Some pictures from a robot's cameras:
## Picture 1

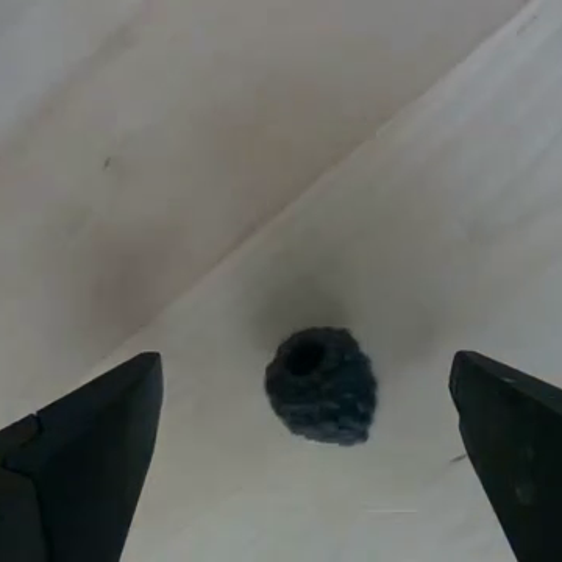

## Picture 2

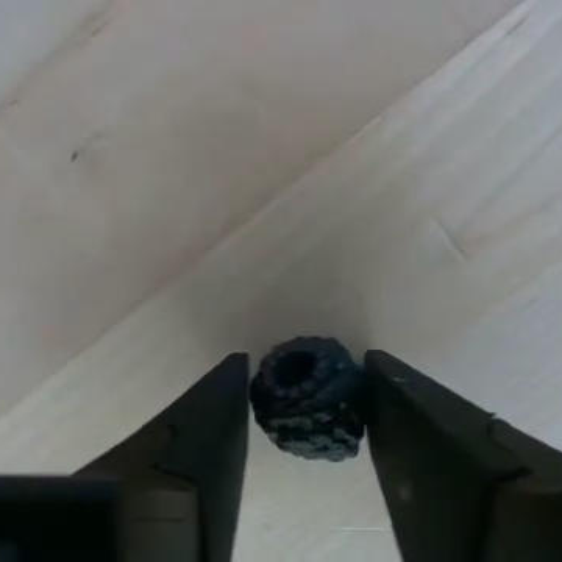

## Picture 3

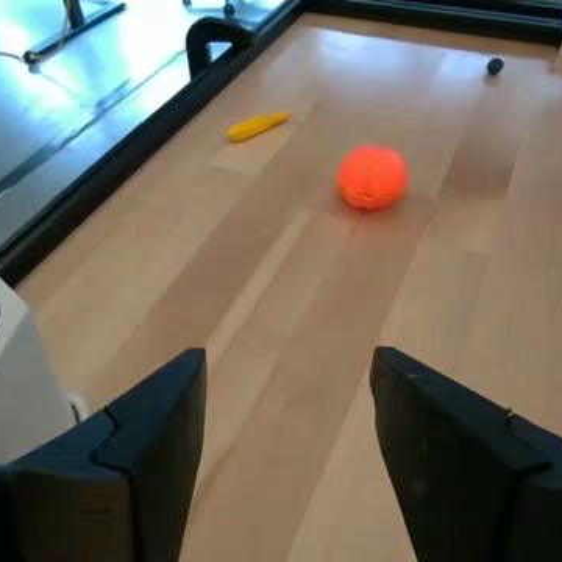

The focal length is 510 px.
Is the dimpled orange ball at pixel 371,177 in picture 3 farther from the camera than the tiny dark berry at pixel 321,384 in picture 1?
yes
